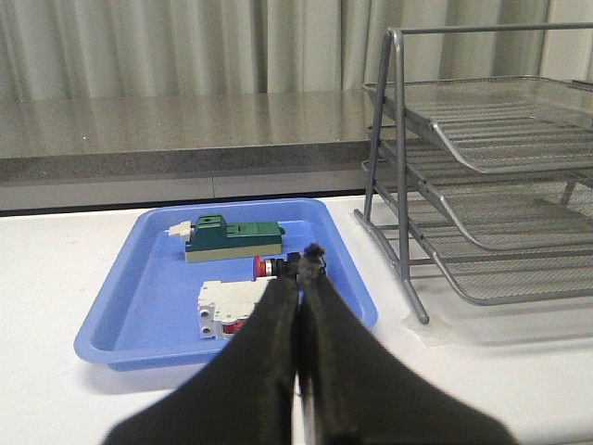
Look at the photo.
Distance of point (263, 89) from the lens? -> 4.3 feet.
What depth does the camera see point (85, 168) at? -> 2.3 feet.
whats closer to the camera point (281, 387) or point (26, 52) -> Point (281, 387).
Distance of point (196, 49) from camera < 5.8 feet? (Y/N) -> Y.
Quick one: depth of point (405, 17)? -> 4.3 feet.
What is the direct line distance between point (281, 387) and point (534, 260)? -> 1.7 feet.
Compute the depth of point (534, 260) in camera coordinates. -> 1.7 feet.
